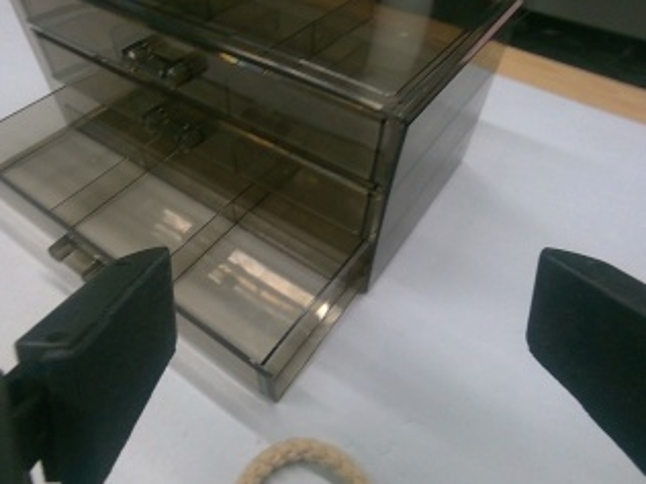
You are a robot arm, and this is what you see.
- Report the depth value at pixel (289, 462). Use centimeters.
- around 17.3 cm
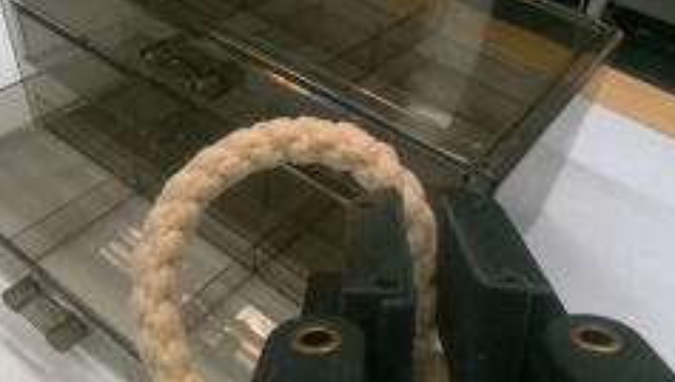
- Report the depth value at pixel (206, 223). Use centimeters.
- around 26.8 cm
